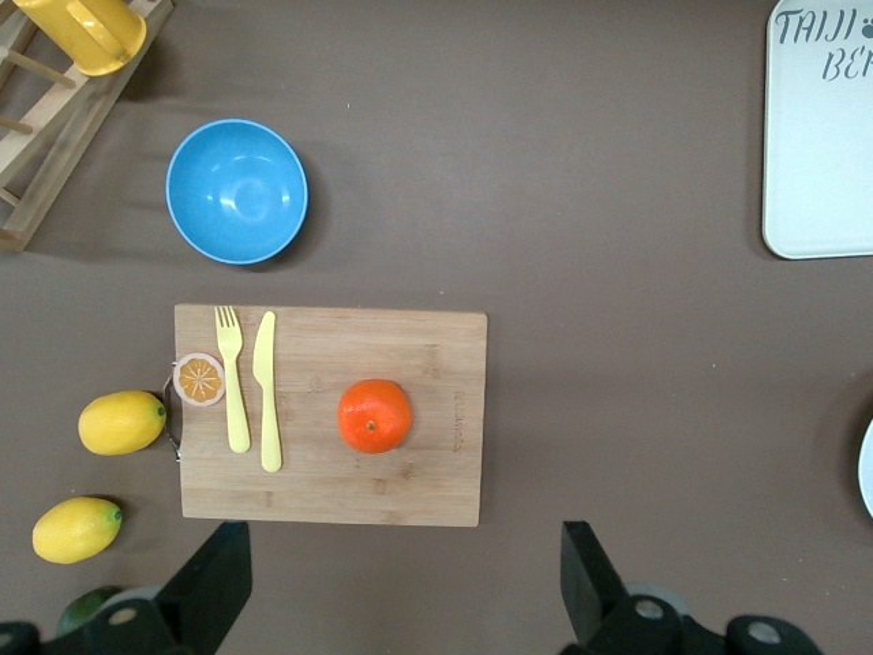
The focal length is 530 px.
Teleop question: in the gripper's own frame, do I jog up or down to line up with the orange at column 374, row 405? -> down
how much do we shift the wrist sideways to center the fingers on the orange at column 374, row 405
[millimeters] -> 55 millimeters to the left
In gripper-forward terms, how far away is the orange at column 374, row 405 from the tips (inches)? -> 13.6 inches
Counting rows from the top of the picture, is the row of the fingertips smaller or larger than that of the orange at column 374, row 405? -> larger
